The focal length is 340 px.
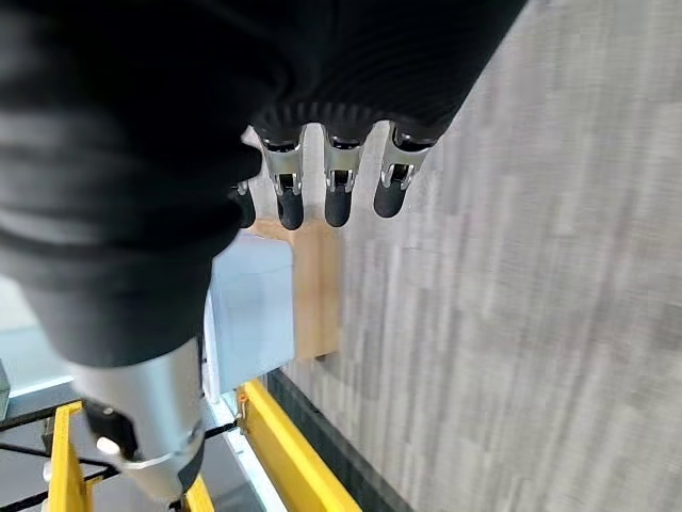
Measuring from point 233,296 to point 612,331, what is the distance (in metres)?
0.734

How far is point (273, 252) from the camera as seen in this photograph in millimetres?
867

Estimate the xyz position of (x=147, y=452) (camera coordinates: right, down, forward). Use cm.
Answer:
(-3.8, 3.9, 7.3)

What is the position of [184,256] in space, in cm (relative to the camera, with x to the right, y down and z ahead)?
(-2.4, -0.3, 5.8)

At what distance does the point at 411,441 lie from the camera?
2.895ft

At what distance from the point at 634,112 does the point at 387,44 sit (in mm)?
554

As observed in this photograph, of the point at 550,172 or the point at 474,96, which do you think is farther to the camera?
the point at 474,96

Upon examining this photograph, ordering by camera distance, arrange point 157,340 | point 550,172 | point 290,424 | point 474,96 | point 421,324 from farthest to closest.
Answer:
point 290,424 → point 421,324 → point 474,96 → point 550,172 → point 157,340

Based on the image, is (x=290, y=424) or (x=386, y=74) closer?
(x=386, y=74)

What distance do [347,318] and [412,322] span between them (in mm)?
244

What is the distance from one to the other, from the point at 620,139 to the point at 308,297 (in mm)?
724

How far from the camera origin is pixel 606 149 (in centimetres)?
45.5

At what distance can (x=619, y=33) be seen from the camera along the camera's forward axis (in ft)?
1.371

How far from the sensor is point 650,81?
40.7 cm

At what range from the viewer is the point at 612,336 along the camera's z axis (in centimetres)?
49.6

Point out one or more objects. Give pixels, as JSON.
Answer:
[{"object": "box", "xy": [254, 309]}]

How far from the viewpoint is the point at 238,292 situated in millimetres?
840

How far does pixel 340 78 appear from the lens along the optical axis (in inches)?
2.64
